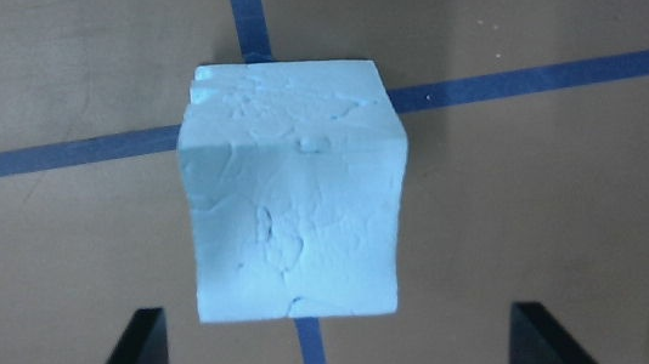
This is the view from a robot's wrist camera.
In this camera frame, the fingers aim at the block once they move up.
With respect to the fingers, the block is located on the left.
